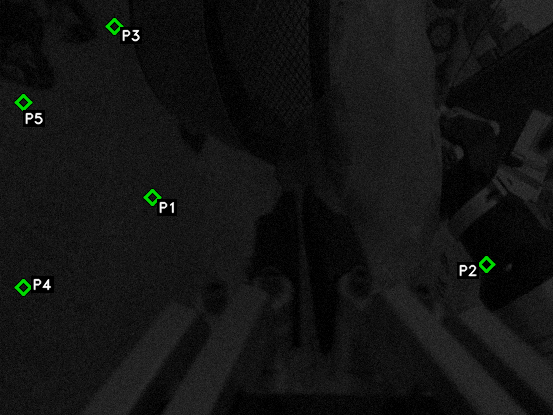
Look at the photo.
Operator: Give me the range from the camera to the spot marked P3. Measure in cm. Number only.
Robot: 43.9
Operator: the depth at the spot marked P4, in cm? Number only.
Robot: 32.6
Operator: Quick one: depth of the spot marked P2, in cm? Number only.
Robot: 24.6
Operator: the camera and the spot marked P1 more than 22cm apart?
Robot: yes
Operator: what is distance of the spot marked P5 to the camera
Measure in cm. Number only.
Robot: 35.1
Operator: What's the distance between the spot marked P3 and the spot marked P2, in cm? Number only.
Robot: 54.3
